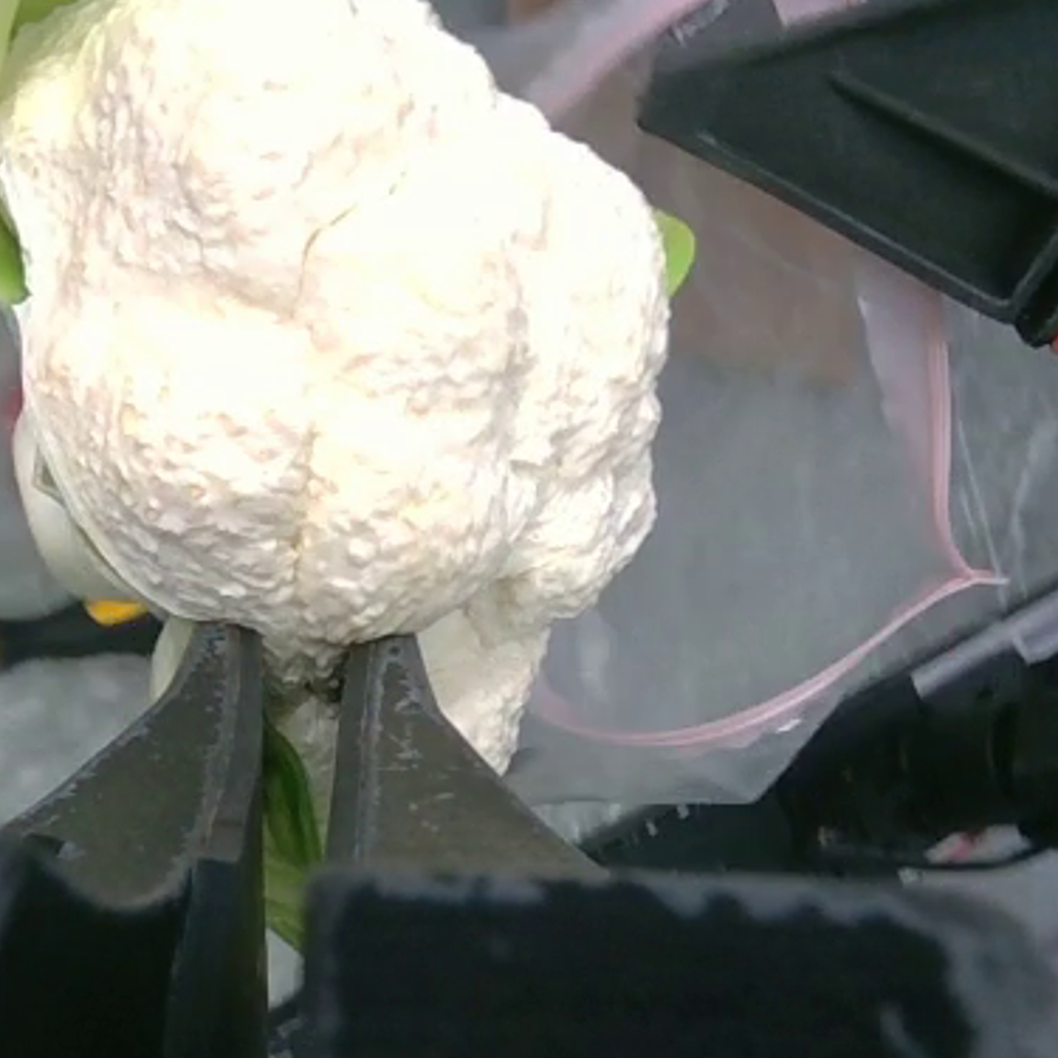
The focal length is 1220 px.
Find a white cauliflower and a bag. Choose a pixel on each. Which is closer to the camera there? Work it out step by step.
White cauliflower: pixel (345, 306), depth: about 11.5 cm
Bag: pixel (695, 672), depth: about 59.2 cm
Depths: 11.5 < 59.2
Closer: white cauliflower
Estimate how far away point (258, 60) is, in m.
0.112
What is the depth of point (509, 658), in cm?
15.0
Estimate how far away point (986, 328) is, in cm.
76.3
